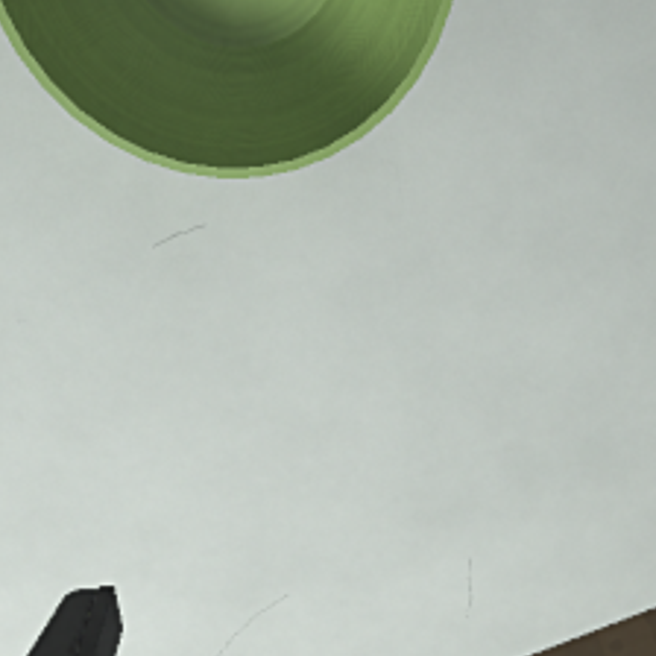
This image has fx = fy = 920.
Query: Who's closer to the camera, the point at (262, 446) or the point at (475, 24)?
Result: The point at (475, 24)
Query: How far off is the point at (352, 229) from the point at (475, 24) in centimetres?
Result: 7.8 cm
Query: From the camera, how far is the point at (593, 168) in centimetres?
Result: 31.1 cm
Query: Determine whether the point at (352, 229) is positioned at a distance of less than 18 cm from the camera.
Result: No
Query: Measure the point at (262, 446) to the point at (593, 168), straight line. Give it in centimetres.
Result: 16.2 cm
